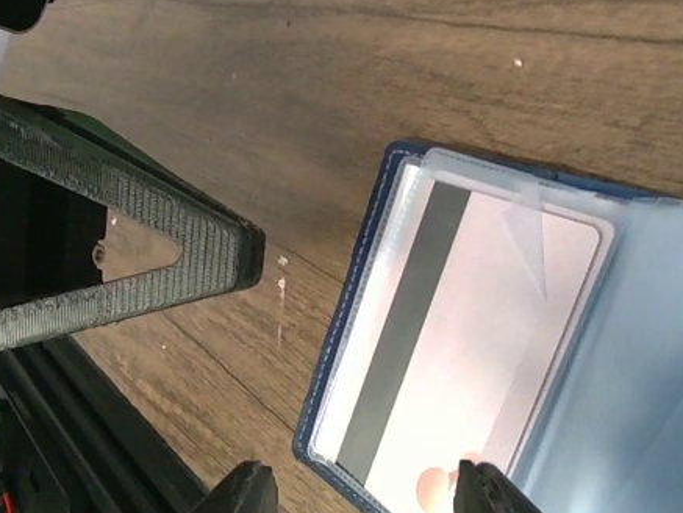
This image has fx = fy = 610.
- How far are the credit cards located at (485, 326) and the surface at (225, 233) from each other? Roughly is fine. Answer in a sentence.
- The distance of the credit cards located at (485, 326) from the surface at (225, 233) is about 7 cm.
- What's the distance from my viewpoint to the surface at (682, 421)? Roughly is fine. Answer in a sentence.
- The range from the camera to the surface at (682, 421) is 11 cm.
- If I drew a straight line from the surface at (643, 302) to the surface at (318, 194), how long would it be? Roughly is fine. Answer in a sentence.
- The surface at (643, 302) and the surface at (318, 194) sit about 12 cm from each other.
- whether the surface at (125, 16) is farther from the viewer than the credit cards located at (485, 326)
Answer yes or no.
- yes
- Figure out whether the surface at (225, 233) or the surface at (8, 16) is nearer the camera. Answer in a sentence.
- Of the surface at (8, 16) and the surface at (225, 233), the shallower in depth is the surface at (225, 233).
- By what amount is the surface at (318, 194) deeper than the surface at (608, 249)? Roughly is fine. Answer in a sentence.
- Relative to the surface at (608, 249), the surface at (318, 194) is further back by 8 cm.
